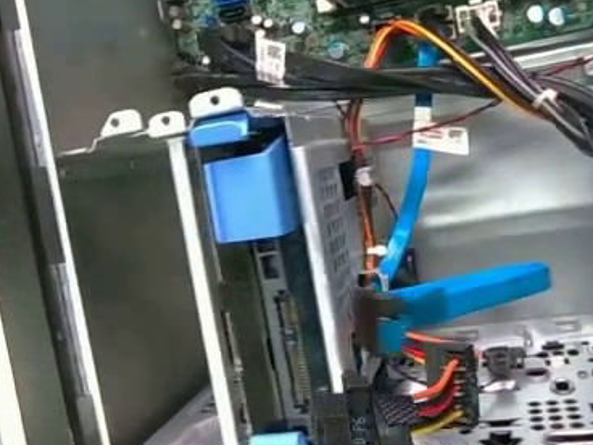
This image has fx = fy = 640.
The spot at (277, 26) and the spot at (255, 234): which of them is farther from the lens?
spot at (277, 26)
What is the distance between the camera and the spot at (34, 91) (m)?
0.206
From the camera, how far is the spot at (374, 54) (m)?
0.281
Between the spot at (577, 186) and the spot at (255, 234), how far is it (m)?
0.196
